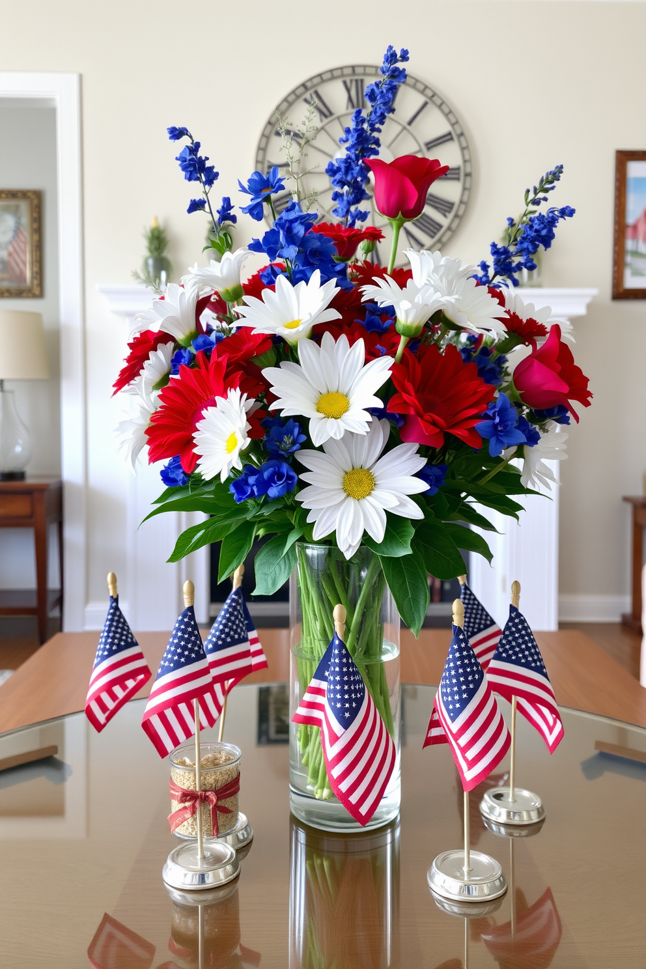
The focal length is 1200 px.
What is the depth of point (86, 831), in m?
1.140
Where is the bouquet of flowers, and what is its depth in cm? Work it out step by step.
Position in the image: (347, 385)
Edge pixels: (318, 768), (387, 53)
Apparent size = √((387 - 318)² + (768 - 53)²) = 718 px
Physical size ≈ 61.0 cm
Distance from the camera = focal length × physical size / apparent size = 1200 × 61.0 / 718 = 101.9 cm
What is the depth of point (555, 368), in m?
1.017
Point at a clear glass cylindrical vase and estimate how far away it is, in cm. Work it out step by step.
Position in the image: (365, 651)
Edge pixels: (336, 829), (342, 554)
Apparent size = √((342 - 336)² + (829 - 554)²) = 275 px
Physical size ≈ 25.4 cm
Distance from the camera = focal length × physical size / apparent size = 1200 × 25.4 / 275 = 110.8 cm
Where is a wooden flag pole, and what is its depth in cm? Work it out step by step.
Position in the image: (198, 751)
Edge pixels: (188, 579), (202, 863)
Apparent size = √((202 - 188)² + (863 - 579)²) = 284 px
Physical size ≈ 25.4 cm
Distance from the camera = focal length × physical size / apparent size = 1200 × 25.4 / 284 = 107.3 cm
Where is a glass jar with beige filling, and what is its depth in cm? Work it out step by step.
Position in the image: (209, 780)
Edge pixels: (206, 742), (206, 837)
Apparent size = 837 - 742 = 95 px
Physical size ≈ 8.6 cm
Distance from the camera = focal length × physical size / apparent size = 1200 × 8.6 / 95 = 108.6 cm
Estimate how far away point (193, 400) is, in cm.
100.9
